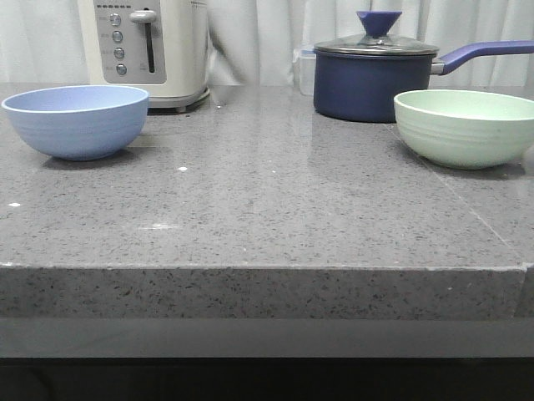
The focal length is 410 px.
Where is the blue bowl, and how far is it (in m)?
(65, 122), 0.356 m
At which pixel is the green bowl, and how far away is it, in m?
(466, 129), 0.341 m
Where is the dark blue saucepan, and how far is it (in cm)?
(361, 78), 52.5 cm
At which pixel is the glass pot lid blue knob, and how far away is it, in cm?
(379, 23), 55.3 cm
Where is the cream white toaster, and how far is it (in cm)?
(159, 48), 54.4 cm
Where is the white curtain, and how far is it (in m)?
(250, 42), 0.838 m
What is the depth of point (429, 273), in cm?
24.5
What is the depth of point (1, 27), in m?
0.800
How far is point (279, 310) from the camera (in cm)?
25.5
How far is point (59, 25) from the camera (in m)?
0.781
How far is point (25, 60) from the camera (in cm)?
81.5
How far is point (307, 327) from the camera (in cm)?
28.6
